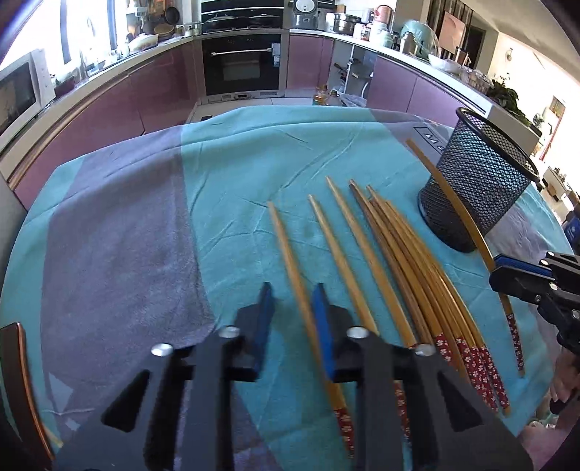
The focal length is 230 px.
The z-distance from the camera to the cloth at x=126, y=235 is 13 cm.
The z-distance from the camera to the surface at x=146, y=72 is 71 cm.
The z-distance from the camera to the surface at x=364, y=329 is 7 cm.
